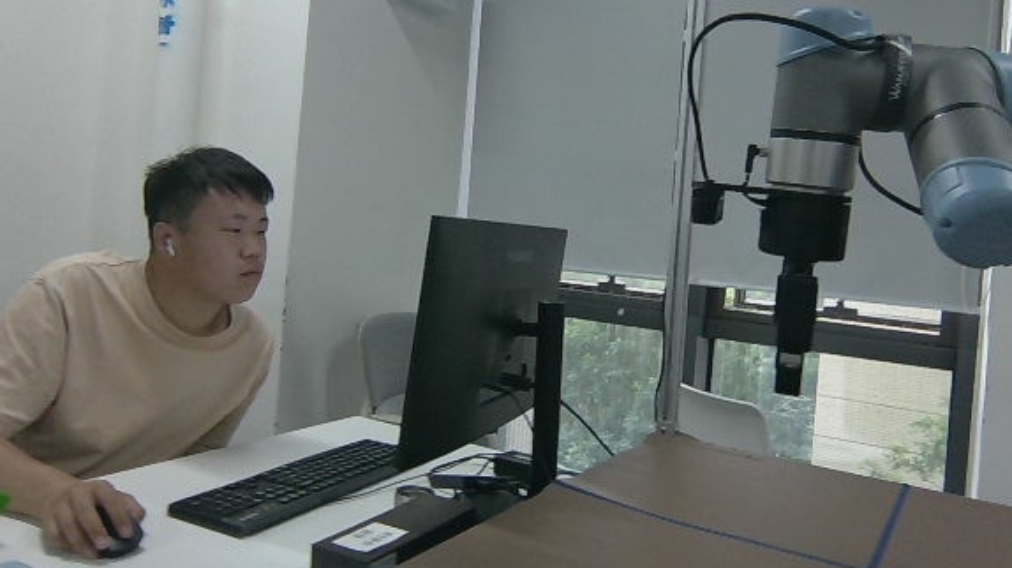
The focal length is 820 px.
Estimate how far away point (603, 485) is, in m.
1.10
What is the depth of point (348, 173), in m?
2.44
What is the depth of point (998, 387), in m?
2.27
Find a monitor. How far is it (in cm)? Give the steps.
Pixel: (491, 272)
Endpoints: (477, 440), (493, 223)
Apparent size = sqrt((493 - 477)^2 + (440 - 223)^2) = 218 px
True size: about 31.5 cm
Depth = focal length * true size / apparent size = 820 * 31.5 / 218 = 118.5 cm
